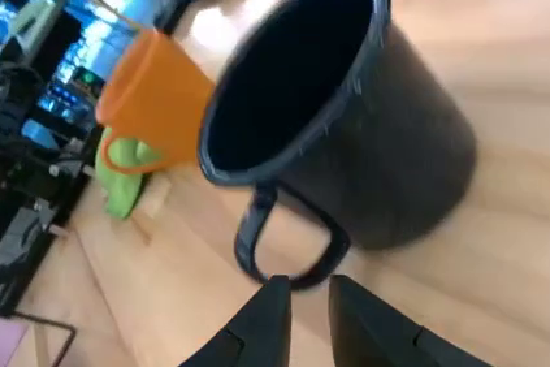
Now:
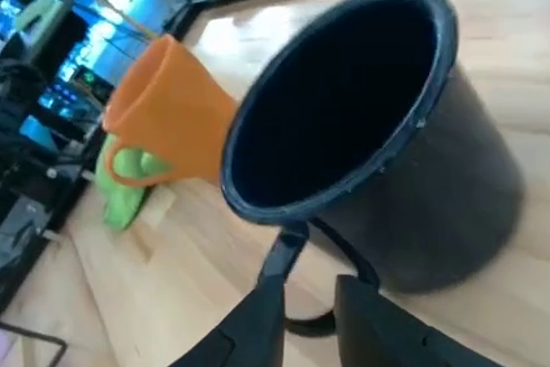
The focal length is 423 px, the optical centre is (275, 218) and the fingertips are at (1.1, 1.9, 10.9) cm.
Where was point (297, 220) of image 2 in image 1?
[261, 182]
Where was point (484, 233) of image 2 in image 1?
[439, 189]
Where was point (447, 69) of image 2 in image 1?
[381, 34]
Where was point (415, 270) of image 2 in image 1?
[381, 228]
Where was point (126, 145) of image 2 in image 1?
[120, 134]
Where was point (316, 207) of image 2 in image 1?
[278, 168]
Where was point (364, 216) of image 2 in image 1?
[327, 177]
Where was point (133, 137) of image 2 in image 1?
[125, 126]
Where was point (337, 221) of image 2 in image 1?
[301, 183]
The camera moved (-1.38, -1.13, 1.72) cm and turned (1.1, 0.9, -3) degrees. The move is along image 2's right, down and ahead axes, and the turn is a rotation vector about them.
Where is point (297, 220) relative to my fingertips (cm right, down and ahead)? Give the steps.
Same point in image 1: (261, 182)
Lens distortion: small
Corrected for the turn = (261, 182) rotated by (-1.1, -0.9, 3) degrees = (256, 189)
Shift in x = 256 - 297 = -41 px
Pixels from centre = 256 - 275 = -19 px
Depth = (focal length * move right - pixels from centre * move ahead) / shift = (423 * (-1.38) - (-19) * 1.72) / (-41) = (-583.74 - (-32.68)) / (-41) = -551.06 / (-41) = 13.4 cm
Right of the camera = (x - centre x) * depth / focal length = (297 - 275) * 13.4 / 423 = 0.7 cm
Down from the camera = (y - centre y) * depth / focal length = (220 - 218) * 13.4 / 423 = 0.1 cm
From the fingertips = (right, down, depth) - fingertips = (0.7, 0.1, 13.4) - (1.1, 1.9, 10.9) = (-0.4, -1.8, 2.5) cm
Would closing now pinch that exact spot? no
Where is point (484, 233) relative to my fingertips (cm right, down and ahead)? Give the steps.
Same point in image 1: (439, 189)
Lens distortion: small
Corrected for the turn = (439, 189) rotated by (-1.1, -0.9, 3) degrees = (432, 206)
Shift in x = 432 - 484 = -52 px
Pixels from centre = 432 - 275 = 157 px
Depth = (focal length * move right - pixels from centre * move ahead) / shift = (423 * (-1.38) - 157 * 1.72) / (-52) = (-583.74 - 270.04) / (-52) = -853.78 / (-52) = 16.4 cm
Right of the camera = (x - centre x) * depth / focal length = (484 - 275) * 16.4 / 423 = 8.1 cm
Down from the camera = (y - centre y) * depth / focal length = (233 - 218) * 16.4 / 423 = 0.6 cm
From the fingertips = (right, down, depth) - fingertips = (8.1, 0.6, 16.4) - (1.1, 1.9, 10.9) = (7.0, -1.3, 5.5) cm
Would closing now pinch that exact spot? no
